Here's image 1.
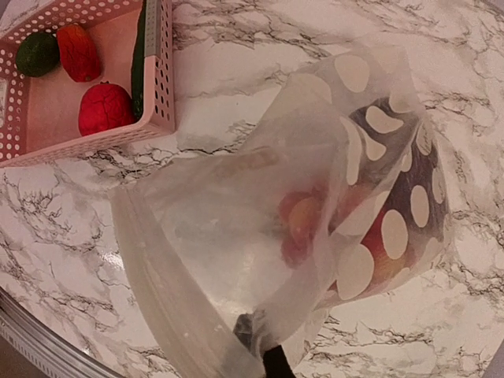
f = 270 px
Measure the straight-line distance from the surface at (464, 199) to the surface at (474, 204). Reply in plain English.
My estimate is 0.018 m.
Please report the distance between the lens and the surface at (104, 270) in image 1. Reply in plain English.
Depth: 0.309 m.
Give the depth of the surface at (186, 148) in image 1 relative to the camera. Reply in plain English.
About 0.291 m.
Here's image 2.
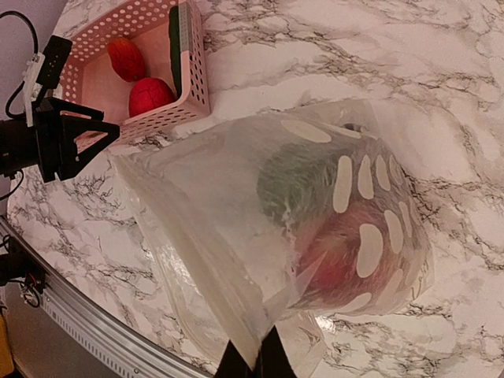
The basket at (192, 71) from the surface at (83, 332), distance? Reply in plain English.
My estimate is 0.527 m.
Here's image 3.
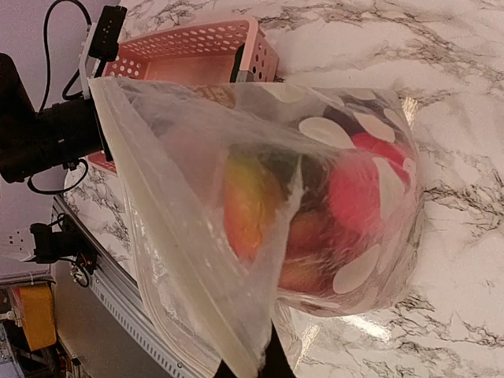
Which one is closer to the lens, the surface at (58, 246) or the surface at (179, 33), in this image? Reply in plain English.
The surface at (179, 33) is in front.
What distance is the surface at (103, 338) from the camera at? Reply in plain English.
0.536 m or so.
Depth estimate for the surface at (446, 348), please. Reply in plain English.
0.202 m.
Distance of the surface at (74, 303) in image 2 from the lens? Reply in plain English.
Roughly 0.439 m from the viewpoint.
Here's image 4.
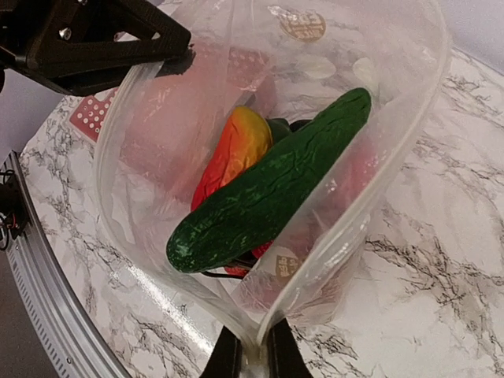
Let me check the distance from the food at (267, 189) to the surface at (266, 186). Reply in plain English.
Best guess: 0.002 m.
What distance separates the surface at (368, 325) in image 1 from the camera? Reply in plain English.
I'd estimate 0.265 m.
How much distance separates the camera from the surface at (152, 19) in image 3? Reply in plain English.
0.459 m.
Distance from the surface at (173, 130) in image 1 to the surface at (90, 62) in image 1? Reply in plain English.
About 0.147 m.
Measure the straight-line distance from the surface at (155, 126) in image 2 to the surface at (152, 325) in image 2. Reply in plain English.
About 0.303 m apart.
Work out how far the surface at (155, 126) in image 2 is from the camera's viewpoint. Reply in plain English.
Somewhere near 0.343 m.
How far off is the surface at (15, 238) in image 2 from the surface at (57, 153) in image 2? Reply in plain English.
approx 0.522 m
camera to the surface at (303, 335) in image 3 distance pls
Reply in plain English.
Maybe 0.291 m.
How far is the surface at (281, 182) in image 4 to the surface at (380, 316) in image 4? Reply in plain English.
Roughly 0.207 m in a straight line.
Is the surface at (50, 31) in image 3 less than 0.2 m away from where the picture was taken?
No.
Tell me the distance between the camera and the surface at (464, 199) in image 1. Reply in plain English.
It's 0.247 m away.
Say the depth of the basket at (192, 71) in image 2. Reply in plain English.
0.297 m.
